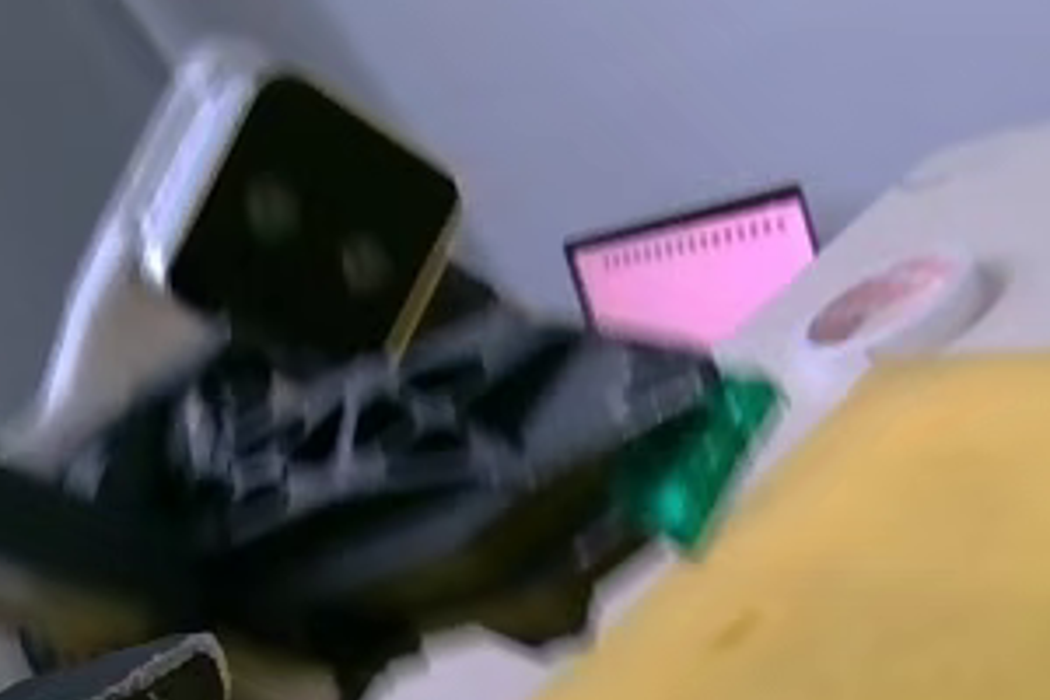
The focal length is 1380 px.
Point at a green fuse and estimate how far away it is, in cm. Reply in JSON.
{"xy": [680, 477], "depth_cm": 14.0}
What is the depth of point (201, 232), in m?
0.206
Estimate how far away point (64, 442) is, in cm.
19.2
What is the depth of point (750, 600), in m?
0.503
